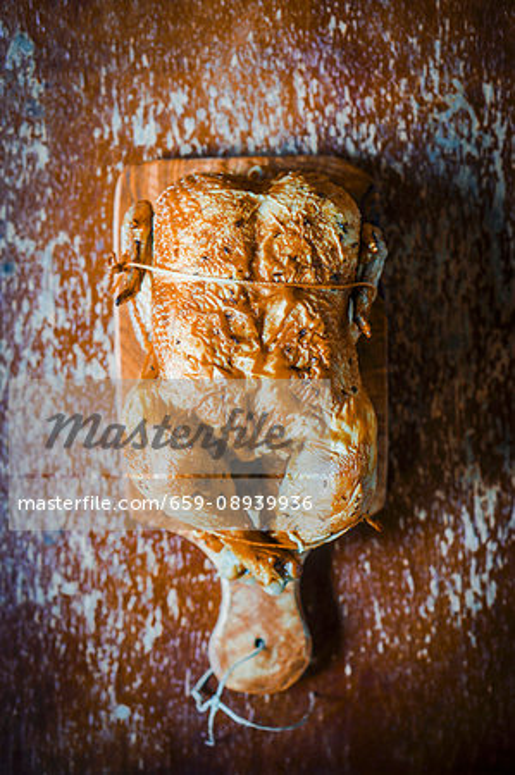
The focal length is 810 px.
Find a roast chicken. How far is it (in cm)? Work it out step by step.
Location: (259, 338)
Edge pixels: (241, 176), (279, 589)
Size in pixels = √((279 - 241)² + (589 - 176)²) = 415 px
Real size ≈ 23.6 cm
Depth = focal length · real size / size in pixels = 810 · 23.6 / 415 = 46.1 cm
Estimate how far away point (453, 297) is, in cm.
57.4
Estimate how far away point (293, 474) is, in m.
0.455
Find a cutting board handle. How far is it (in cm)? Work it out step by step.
Location: (262, 631)
Edge pixels: (254, 582), (266, 693)
Size in pixels = √((266 - 254)² + (693 - 582)²) = 112 px
Real size ≈ 7.6 cm
Depth = focal length · real size / size in pixels = 810 · 7.6 / 112 = 55.0 cm
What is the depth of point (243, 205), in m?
0.466
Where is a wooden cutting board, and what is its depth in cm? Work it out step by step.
Location: (372, 353)
Edge pixels: (238, 157), (274, 689)
Size in pixels = √((274 - 238)² + (689 - 157)²) = 533 px
Real size ≈ 36.3 cm
Depth = focal length · real size / size in pixels = 810 · 36.3 / 533 = 55.2 cm
